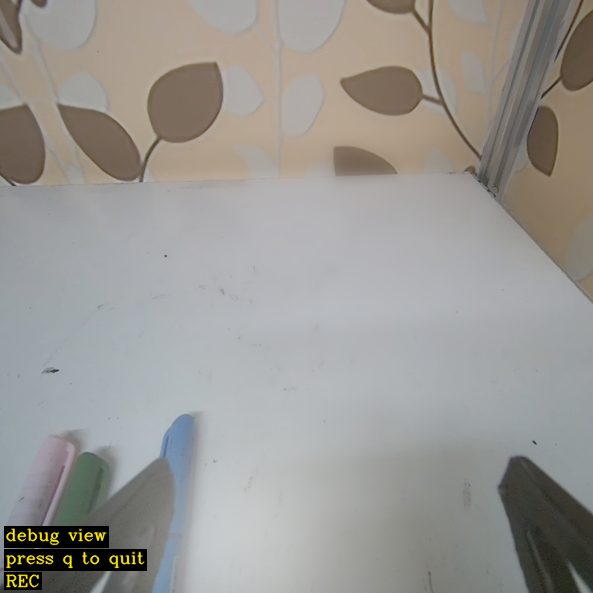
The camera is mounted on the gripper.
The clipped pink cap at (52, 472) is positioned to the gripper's left.
